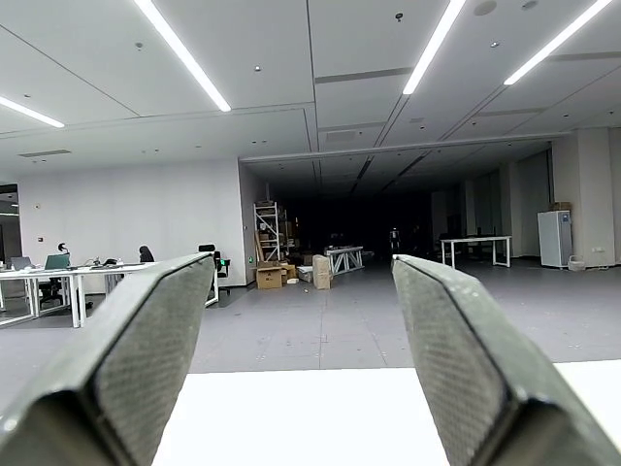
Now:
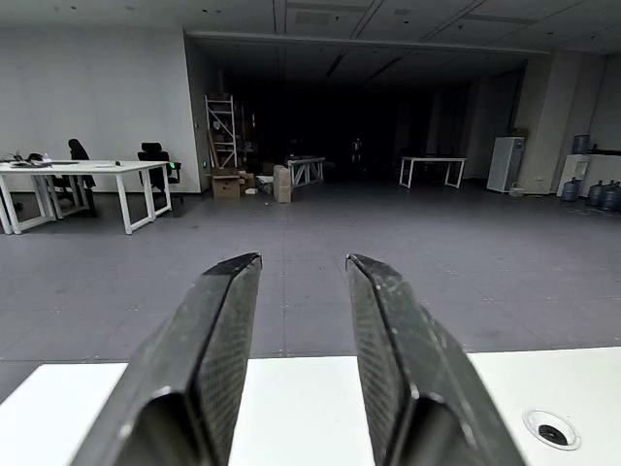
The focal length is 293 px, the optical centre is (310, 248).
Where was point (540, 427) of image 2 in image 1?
hidden
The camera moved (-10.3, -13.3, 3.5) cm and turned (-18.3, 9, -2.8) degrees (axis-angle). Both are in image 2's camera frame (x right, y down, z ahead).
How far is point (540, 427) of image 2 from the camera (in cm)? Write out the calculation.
Match in image 1: hidden, so can't triangulate
Depth by eye ≈ 36.1 cm
